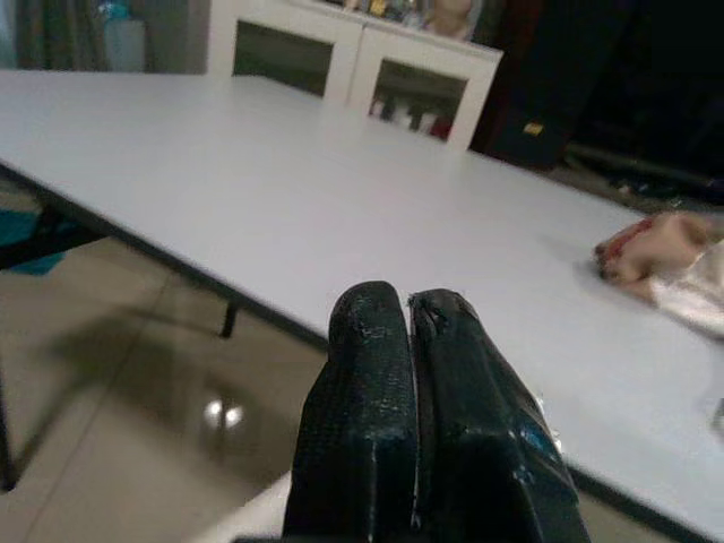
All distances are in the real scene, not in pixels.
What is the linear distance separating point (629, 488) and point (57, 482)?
0.945m

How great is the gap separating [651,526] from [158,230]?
38.6 centimetres

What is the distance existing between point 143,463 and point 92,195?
694 millimetres

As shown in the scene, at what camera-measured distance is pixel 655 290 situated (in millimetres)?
485

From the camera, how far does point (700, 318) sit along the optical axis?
46.4 centimetres

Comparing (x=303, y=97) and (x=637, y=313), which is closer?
(x=637, y=313)

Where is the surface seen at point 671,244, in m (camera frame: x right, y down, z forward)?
(0.305, -0.027, 0.459)

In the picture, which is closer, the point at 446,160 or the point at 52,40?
the point at 446,160

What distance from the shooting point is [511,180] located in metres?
0.820

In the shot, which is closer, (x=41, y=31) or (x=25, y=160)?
(x=25, y=160)

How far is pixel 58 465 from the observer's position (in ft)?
2.767

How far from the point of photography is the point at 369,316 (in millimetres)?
79

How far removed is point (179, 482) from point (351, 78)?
41.46 inches

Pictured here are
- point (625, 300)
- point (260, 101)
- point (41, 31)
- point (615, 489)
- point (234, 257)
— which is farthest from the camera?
point (41, 31)

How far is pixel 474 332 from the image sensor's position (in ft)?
0.245

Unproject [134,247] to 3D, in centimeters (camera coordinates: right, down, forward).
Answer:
(-17.9, -1.8, 34.8)

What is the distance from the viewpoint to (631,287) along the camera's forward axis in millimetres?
499

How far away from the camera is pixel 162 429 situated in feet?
3.127

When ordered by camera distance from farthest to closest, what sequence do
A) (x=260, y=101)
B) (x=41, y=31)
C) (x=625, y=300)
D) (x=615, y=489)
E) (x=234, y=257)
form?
(x=41, y=31) > (x=260, y=101) > (x=625, y=300) > (x=234, y=257) > (x=615, y=489)

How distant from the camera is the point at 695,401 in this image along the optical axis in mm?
353

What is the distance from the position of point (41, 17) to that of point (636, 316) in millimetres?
1429

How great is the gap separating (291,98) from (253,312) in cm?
68.2

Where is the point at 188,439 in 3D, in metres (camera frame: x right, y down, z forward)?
(-0.377, 0.352, 0.953)
